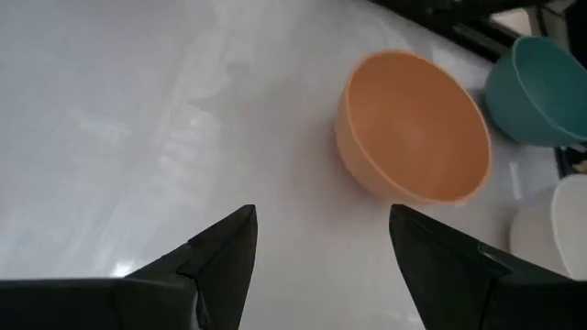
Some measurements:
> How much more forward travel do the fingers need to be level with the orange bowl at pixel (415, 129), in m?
Around 0.210 metres forward.
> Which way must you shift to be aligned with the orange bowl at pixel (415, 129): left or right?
I'd say right.
